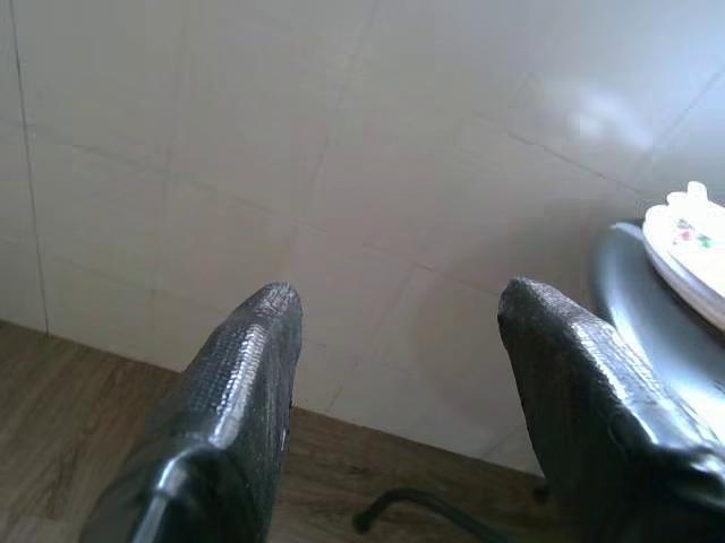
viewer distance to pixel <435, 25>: 50 centimeters
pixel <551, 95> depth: 53 centimeters
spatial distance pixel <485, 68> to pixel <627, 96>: 17 centimeters
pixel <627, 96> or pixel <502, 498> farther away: pixel <502, 498>
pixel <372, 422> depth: 103 centimeters
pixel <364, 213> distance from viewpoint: 67 centimeters
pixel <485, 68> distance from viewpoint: 52 centimeters
